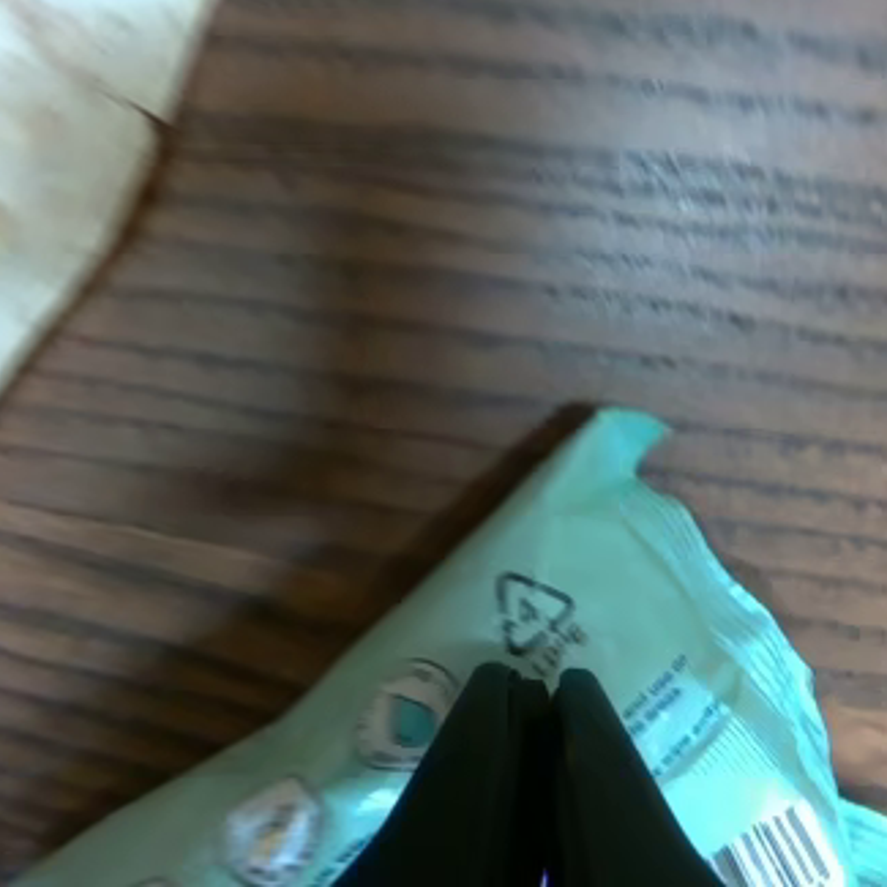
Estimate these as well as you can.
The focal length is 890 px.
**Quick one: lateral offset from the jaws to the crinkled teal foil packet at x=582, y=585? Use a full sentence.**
The horizontal offset in the image from the tool tip to the crinkled teal foil packet at x=582, y=585 is 6mm to the right.

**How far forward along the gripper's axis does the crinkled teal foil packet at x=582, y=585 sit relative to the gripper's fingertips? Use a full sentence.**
For the fingertips to be even with the crinkled teal foil packet at x=582, y=585, the arm must advance 14mm.

